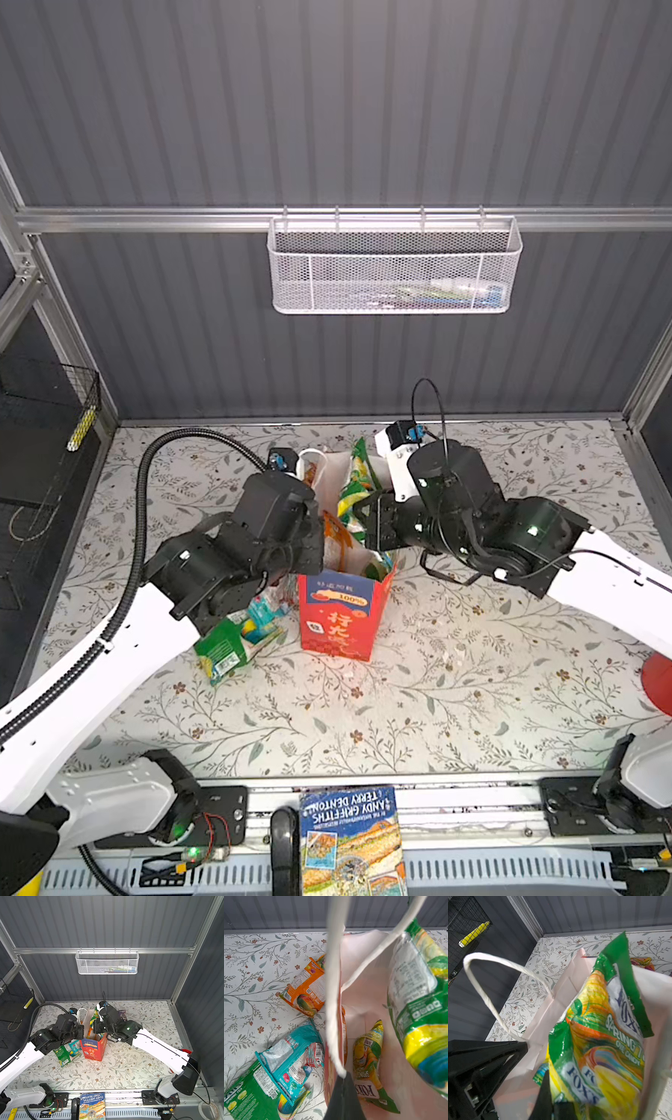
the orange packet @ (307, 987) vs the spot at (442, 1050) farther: The orange packet @ (307, 987)
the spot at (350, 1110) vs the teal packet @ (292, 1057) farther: The teal packet @ (292, 1057)
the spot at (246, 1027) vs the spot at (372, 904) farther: The spot at (372, 904)
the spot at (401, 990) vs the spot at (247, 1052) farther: The spot at (247, 1052)
